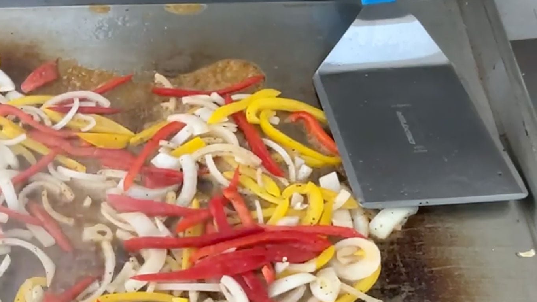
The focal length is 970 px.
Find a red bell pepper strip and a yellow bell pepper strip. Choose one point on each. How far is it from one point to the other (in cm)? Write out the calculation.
Red bell pepper strip: pixel (184, 240), depth ≈ 71.6 cm
Yellow bell pepper strip: pixel (141, 298), depth ≈ 69.8 cm
Difference in the image plane ≈ 5.0 cm
Depth difference = 71.6 − 69.8 = 1.8 cm
Total distance = √(difference in the image plane² + depth difference²) = √(5.0² + 1.8²) = 5.3 cm
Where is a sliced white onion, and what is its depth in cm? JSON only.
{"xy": [20, 244], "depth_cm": 71.7}
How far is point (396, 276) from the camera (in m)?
0.724
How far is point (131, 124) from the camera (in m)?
0.798
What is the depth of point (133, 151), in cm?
78.0
